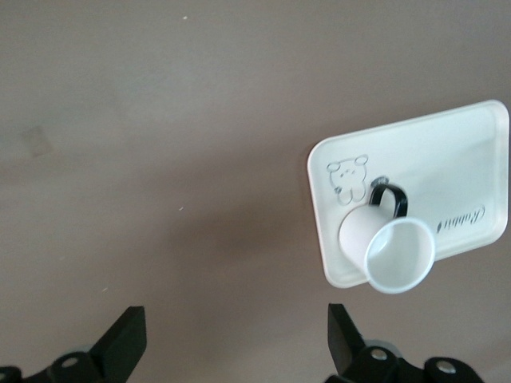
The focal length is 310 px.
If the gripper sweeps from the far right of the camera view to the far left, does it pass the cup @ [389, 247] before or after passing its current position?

Before.

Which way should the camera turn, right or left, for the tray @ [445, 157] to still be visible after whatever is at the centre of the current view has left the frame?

Right.

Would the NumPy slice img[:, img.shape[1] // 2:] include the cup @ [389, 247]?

Yes.

